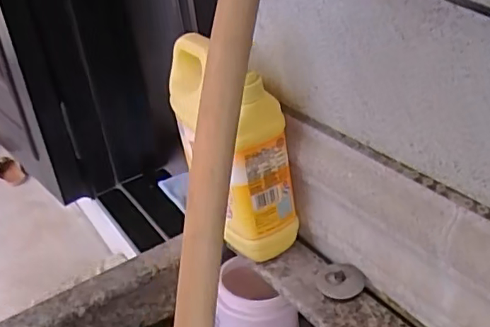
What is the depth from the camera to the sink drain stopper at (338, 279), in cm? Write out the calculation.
Opposite edges: (316, 282), (366, 282)
Actual size across the line of sight ≈ 5.0 cm
Size in the image = 366 − 316 = 50 px
Focal length ≈ 540 px
Depth = focal length × actual size / size in the image = 540 × 5.0 / 50 = 54.0 cm
